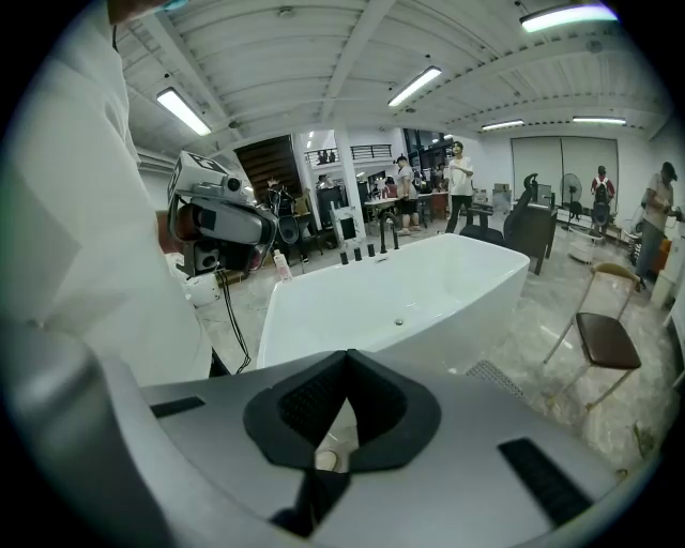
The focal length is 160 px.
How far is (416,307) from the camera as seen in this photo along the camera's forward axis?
1193 millimetres

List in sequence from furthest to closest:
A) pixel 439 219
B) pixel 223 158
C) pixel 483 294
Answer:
1. pixel 439 219
2. pixel 223 158
3. pixel 483 294

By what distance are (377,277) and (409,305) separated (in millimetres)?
365

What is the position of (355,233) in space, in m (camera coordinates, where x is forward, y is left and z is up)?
(3.402, -0.222, 0.810)

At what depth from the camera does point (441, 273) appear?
1236 millimetres

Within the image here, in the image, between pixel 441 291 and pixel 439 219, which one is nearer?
pixel 441 291

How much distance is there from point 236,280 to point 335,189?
9.839ft

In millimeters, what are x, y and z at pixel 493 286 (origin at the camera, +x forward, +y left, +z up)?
(544, -632, -62)

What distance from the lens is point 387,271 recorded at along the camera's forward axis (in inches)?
43.54

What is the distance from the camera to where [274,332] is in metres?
0.646

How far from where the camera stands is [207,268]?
0.164m

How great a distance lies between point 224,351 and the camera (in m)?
1.395

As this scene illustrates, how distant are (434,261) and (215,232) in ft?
4.454

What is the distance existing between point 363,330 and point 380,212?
3.529 meters

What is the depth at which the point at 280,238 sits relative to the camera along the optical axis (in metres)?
2.651

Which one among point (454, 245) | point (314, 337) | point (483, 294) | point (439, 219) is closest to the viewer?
point (483, 294)

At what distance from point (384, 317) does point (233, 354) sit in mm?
1550

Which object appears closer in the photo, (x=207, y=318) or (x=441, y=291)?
(x=441, y=291)

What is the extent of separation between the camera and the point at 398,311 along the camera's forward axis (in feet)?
3.795

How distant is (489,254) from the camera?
0.880 meters

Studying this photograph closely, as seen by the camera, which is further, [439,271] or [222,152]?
[222,152]

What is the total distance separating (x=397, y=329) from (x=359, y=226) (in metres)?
2.773

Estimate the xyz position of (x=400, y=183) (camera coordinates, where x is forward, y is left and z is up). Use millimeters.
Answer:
(3122, -1185, 1892)
